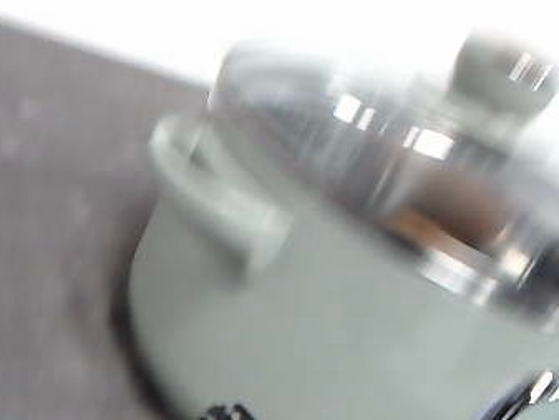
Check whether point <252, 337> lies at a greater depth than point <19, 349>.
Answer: no
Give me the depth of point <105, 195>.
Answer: ~19.9 inches
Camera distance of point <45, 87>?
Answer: ~24.7 inches
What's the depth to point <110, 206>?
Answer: ~19.5 inches
